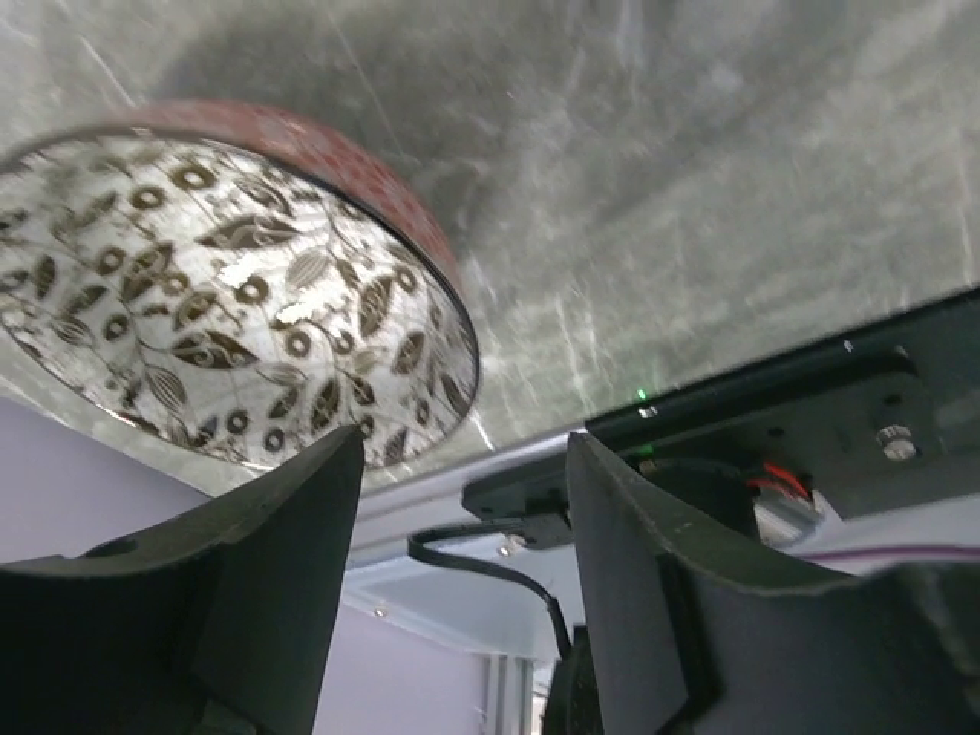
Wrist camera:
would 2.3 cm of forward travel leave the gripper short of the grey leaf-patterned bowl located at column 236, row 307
yes

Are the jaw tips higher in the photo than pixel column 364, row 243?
No.

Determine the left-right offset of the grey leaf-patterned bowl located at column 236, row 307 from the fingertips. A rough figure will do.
Around 8 cm left.

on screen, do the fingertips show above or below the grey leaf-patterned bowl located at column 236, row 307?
In the photo, the fingertips are below the grey leaf-patterned bowl located at column 236, row 307.

